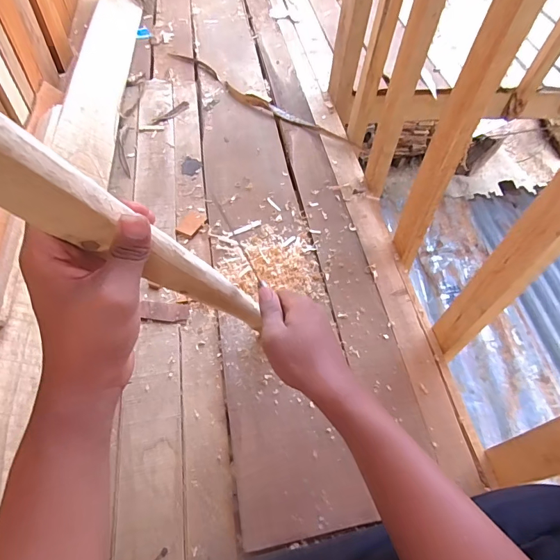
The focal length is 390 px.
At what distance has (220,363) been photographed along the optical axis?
0.618 metres

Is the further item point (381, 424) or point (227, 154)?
point (227, 154)

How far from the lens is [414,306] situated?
707 millimetres

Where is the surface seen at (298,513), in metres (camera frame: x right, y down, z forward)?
(0.024, 0.300, 0.503)

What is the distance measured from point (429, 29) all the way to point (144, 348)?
27.40 inches

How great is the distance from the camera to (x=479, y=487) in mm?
546

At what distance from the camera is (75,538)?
0.757 feet

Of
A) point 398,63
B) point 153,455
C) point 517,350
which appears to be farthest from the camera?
point 517,350

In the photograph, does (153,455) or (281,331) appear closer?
(281,331)

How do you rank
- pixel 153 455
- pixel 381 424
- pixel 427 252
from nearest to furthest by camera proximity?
pixel 381 424 → pixel 153 455 → pixel 427 252

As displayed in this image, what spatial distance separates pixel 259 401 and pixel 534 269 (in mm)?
405

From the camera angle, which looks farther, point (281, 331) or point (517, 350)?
point (517, 350)

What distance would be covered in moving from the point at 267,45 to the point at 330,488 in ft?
4.125

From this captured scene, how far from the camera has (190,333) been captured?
2.120 feet

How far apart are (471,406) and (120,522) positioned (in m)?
0.962

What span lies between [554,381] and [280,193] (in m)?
0.984

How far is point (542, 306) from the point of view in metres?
1.297

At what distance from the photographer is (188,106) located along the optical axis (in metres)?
1.014

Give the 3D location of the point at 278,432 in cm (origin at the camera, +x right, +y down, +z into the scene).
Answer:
(-0.2, 21.7, 55.6)

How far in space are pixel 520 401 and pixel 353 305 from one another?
0.737m

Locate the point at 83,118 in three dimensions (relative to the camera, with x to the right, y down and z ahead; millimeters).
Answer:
(-431, -355, 857)

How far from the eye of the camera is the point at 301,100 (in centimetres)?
106.2

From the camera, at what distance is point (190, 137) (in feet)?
3.110
